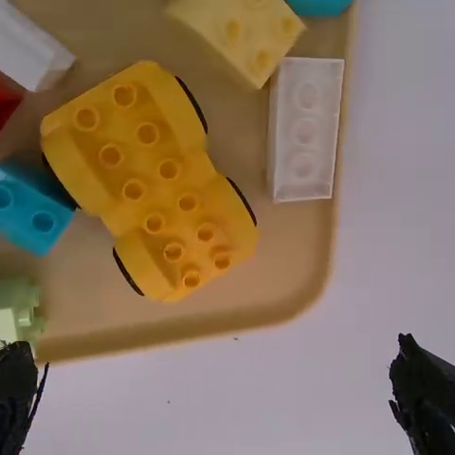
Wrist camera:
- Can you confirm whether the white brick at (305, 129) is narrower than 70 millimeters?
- Yep
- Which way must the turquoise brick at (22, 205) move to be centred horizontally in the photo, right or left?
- Right
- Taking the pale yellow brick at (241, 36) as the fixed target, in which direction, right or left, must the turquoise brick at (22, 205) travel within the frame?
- Right
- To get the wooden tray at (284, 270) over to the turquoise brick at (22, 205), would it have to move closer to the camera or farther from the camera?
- Closer
